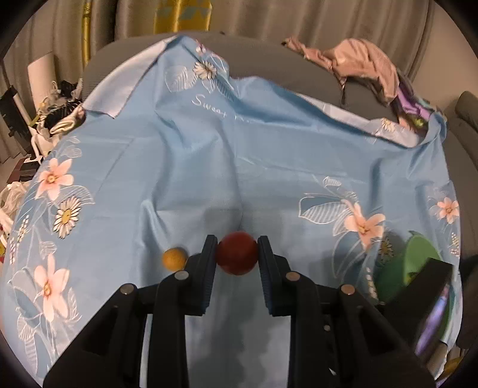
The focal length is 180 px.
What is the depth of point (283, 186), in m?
0.287
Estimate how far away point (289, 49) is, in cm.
39.3
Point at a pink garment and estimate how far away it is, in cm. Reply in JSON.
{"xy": [334, 59], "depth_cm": 37.3}
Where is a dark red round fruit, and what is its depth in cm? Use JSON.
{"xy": [236, 253], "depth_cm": 10.9}
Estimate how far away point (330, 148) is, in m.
0.400
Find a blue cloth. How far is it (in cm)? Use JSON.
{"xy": [181, 152], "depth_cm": 29.4}
